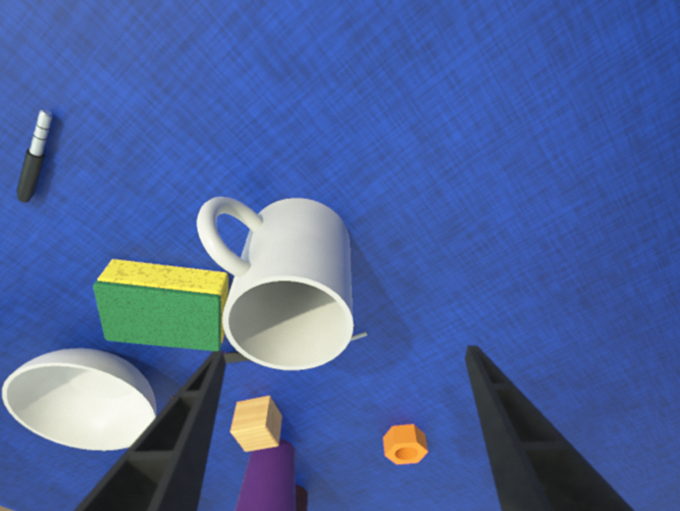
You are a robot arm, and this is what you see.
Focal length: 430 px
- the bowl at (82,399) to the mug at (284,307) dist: 0.245 m
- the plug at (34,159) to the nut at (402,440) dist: 0.386 m
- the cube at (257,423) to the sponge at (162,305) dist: 0.154 m
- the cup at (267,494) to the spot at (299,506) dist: 0.115 m
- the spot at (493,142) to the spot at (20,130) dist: 0.292 m
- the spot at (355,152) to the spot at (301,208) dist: 0.050 m
